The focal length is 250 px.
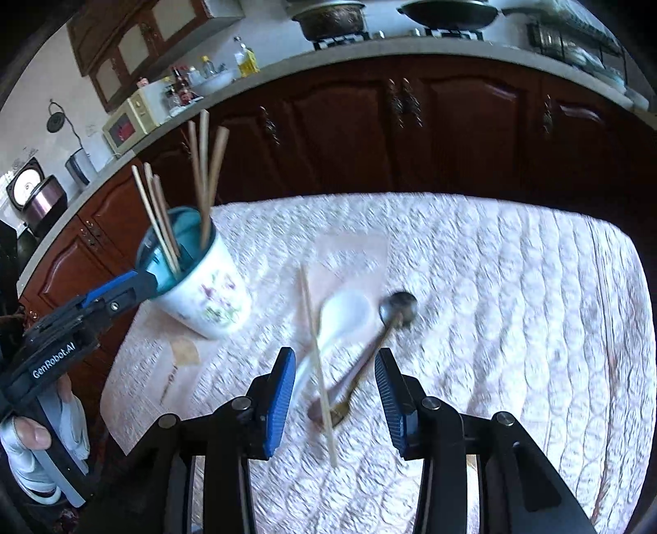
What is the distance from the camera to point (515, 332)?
0.682 feet

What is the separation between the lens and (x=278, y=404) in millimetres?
84

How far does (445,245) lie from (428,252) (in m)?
0.022

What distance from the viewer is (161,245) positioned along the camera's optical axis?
26.9 cm

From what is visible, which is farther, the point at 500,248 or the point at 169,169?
the point at 169,169

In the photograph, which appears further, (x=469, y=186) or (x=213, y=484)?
(x=469, y=186)

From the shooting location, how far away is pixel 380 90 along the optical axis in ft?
1.675

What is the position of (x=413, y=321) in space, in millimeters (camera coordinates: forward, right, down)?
(251, 85, 31)

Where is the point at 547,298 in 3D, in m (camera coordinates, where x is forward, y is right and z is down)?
(0.205, 0.242, 0.007)

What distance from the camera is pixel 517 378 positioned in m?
0.181

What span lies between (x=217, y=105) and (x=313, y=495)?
3.267ft

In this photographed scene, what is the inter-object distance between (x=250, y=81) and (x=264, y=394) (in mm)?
824

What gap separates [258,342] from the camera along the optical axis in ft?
0.938

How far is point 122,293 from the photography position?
122mm

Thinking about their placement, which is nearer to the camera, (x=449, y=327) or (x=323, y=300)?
(x=449, y=327)

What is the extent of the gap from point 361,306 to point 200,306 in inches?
6.99

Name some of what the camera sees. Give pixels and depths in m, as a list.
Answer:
- white ceramic spoon [341, 316]: 0.277 m
- white quilted cloth [513, 288]: 0.227 m
- metal spoon [396, 308]: 0.257 m
- loose chopstick [318, 366]: 0.250 m

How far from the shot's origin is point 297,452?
0.654ft
